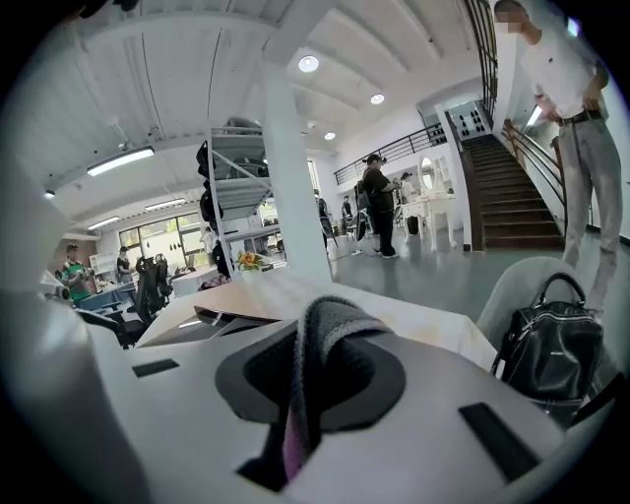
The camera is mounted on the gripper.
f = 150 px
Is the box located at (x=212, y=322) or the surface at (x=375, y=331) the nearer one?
The surface at (x=375, y=331)
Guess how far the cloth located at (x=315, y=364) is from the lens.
7.9 cm
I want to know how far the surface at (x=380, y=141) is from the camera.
482.0 cm
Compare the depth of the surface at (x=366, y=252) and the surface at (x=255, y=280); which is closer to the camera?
The surface at (x=255, y=280)
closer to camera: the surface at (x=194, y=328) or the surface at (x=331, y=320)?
The surface at (x=331, y=320)
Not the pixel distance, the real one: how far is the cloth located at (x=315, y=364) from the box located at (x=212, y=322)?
21.6 cm
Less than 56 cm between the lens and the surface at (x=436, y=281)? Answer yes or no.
No
